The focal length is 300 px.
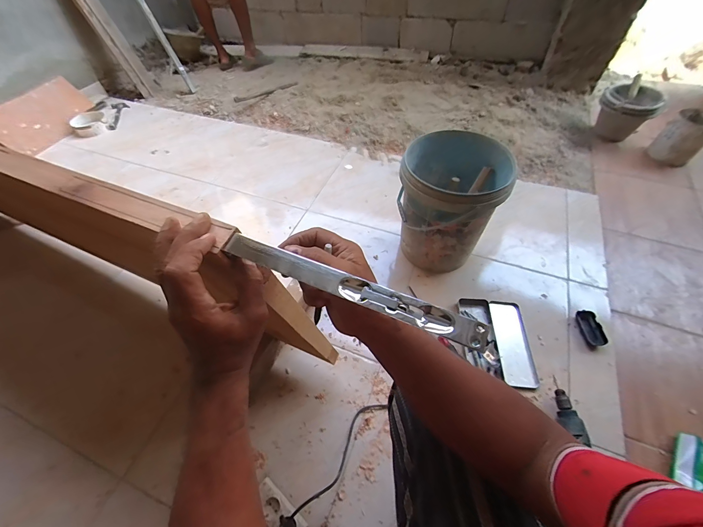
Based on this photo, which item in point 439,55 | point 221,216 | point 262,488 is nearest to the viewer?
point 262,488

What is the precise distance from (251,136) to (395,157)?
767 mm

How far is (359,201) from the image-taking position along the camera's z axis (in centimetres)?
127.8

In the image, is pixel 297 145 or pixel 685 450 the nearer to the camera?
pixel 685 450

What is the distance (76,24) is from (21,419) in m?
2.11

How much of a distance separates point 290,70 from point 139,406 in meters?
2.11

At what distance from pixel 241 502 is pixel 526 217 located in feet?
4.49

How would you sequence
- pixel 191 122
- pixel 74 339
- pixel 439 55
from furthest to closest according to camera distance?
pixel 439 55
pixel 191 122
pixel 74 339

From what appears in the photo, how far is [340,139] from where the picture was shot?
1.60 m

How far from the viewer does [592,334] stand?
3.007 ft

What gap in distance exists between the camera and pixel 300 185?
55.05 inches

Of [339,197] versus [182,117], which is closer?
[339,197]

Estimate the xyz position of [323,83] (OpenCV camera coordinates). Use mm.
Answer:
(-178, -1147, 1924)

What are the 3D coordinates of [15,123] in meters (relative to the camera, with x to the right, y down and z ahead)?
(-1.698, -0.707, 1.532)

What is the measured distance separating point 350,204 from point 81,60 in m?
1.93

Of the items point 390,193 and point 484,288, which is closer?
point 484,288

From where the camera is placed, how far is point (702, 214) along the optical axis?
1295 millimetres

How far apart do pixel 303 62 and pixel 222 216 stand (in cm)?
157.1

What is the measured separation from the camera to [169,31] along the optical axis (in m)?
2.11

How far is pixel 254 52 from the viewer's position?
2101 millimetres

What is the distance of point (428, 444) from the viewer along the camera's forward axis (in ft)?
1.34

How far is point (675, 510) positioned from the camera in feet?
0.73

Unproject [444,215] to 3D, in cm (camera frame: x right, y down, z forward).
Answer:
(25.5, -13.1, 83.2)
